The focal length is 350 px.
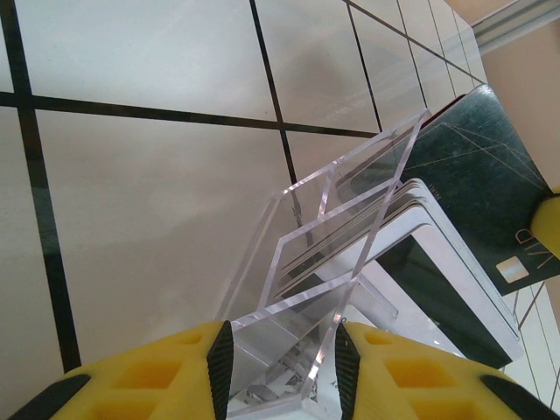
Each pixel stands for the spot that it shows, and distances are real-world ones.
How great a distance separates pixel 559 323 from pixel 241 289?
0.58 metres

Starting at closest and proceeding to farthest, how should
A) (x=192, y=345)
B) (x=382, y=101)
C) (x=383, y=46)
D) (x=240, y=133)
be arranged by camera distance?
1. (x=192, y=345)
2. (x=240, y=133)
3. (x=382, y=101)
4. (x=383, y=46)

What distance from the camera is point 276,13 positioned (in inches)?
7.15

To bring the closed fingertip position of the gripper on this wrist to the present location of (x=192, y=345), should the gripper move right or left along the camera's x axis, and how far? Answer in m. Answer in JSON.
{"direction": "left", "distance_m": 0.021}

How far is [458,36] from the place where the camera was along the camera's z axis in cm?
45.6

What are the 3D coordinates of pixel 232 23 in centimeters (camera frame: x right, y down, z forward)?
(-2.1, -8.6, 15.6)

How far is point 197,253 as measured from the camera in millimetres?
119

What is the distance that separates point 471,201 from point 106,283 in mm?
125

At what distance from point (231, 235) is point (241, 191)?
0.77 inches

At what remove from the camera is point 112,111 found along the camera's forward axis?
109 millimetres

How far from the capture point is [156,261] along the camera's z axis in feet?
0.35

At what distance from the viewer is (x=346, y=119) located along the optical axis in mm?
207

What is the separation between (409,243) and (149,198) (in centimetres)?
8.2

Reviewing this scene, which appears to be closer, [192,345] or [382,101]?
[192,345]

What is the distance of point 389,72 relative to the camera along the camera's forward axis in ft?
0.88

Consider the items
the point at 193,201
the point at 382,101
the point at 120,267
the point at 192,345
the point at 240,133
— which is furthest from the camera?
the point at 382,101

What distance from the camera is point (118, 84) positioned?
0.11m

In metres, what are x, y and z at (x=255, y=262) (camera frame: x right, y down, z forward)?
(-0.009, 0.020, 0.136)

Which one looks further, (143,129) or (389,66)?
(389,66)

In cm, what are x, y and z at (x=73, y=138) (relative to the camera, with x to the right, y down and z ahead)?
(-5.9, -2.1, 9.9)

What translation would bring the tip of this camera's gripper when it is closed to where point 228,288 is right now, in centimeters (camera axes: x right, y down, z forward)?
(-1.9, -0.7, 3.1)

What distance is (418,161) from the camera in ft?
0.39

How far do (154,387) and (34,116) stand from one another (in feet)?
0.25

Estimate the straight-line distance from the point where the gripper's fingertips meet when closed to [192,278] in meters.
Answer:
0.04

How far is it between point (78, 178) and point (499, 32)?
66.9 centimetres

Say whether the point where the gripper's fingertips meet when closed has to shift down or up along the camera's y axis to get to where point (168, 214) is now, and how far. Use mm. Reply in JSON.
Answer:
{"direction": "up", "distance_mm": 33}

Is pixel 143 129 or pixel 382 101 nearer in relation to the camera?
pixel 143 129
